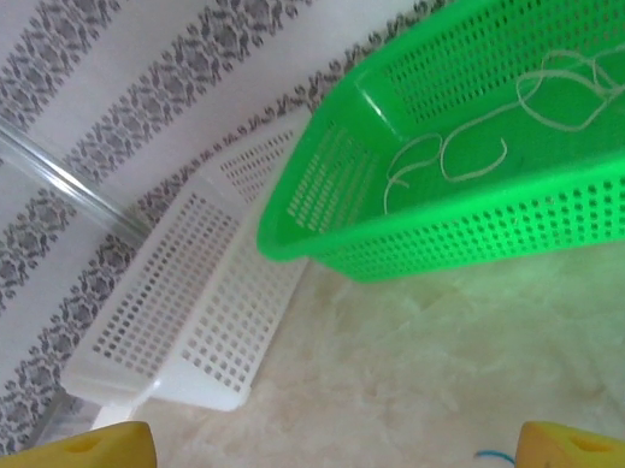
If the green basket located at column 471, row 42 were picked up and set down at the white basket located at column 182, row 333, which way would it have moved across the image: left or right? Answer: Left.
Image-space vertical direction needed to move the white basket located at column 182, row 333 onto the green basket located at column 471, row 42: up or down? Answer: Up.
